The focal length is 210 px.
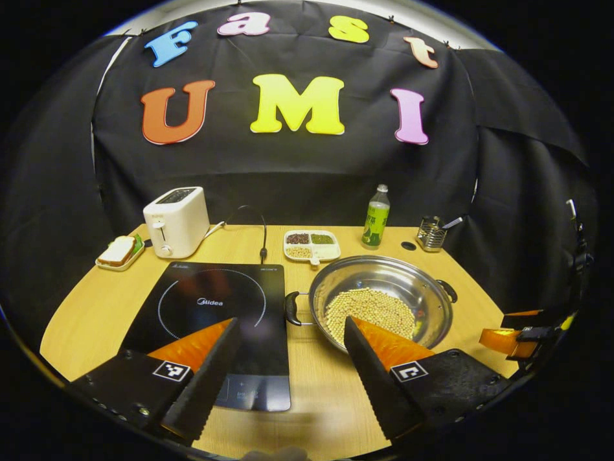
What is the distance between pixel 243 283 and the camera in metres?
0.361

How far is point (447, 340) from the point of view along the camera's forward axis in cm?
26.7

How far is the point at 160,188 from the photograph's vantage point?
0.629 m

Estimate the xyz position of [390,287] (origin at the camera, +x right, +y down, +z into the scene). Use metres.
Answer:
(0.170, 0.130, 0.382)

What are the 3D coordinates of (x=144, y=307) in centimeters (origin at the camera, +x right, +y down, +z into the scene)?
(-28.8, 15.4, 25.9)

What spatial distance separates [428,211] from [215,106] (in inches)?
37.40

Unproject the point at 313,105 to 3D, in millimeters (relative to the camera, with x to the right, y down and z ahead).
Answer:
(26, -508, 616)

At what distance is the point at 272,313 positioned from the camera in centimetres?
30.2

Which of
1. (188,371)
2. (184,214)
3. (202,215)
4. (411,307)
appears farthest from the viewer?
(202,215)

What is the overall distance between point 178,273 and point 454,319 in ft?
1.942

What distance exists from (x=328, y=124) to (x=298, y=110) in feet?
0.396

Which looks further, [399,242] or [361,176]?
[361,176]

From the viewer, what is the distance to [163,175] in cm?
61.2

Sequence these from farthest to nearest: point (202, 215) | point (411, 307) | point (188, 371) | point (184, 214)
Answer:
point (202, 215), point (184, 214), point (411, 307), point (188, 371)

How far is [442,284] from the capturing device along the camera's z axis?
0.412 metres

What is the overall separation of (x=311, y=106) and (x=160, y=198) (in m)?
0.605

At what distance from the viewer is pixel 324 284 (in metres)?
0.348

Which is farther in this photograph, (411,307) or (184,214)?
(184,214)

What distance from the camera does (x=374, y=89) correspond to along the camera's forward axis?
0.594m

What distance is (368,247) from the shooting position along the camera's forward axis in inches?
23.16

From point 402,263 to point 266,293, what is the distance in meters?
0.275

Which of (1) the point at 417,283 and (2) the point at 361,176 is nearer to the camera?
(1) the point at 417,283

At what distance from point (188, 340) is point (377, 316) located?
0.319 metres
